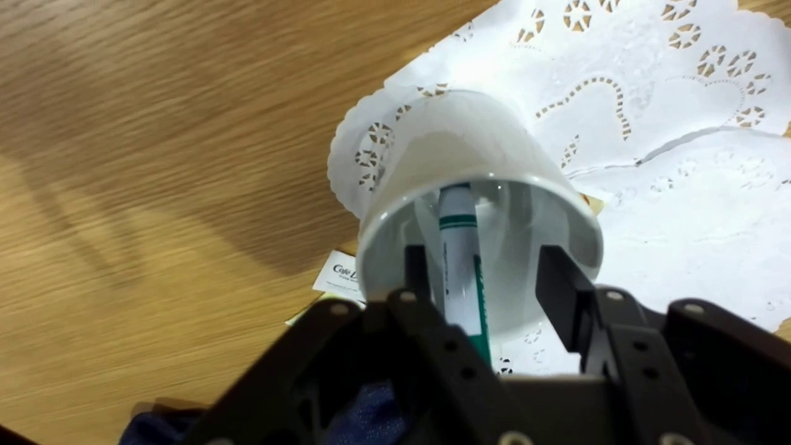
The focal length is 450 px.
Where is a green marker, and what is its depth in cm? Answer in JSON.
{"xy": [462, 272], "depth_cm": 19.4}
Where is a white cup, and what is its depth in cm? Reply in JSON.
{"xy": [464, 148], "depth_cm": 16.6}
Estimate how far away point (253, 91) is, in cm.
22.2
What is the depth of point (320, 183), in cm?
25.8
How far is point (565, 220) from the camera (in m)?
0.19
